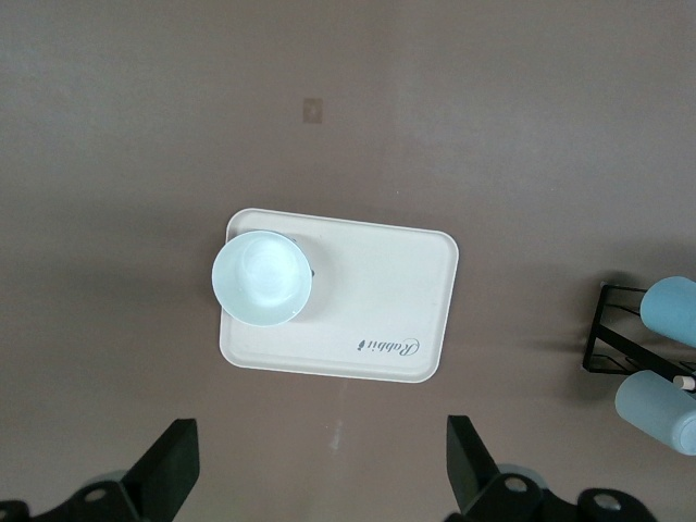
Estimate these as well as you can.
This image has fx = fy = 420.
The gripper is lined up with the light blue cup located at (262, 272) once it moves 0.106 m to the left and 0.020 m up.
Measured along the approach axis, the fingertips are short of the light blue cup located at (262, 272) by 0.387 m.
